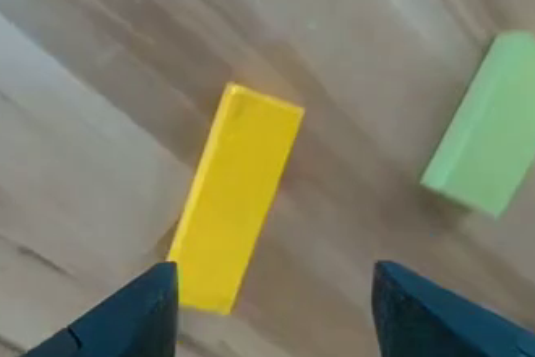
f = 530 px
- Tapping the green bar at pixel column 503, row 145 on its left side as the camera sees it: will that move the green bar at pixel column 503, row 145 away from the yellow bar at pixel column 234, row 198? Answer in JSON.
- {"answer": "yes"}
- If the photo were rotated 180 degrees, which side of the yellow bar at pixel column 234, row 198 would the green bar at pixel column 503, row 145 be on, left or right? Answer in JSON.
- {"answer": "left"}
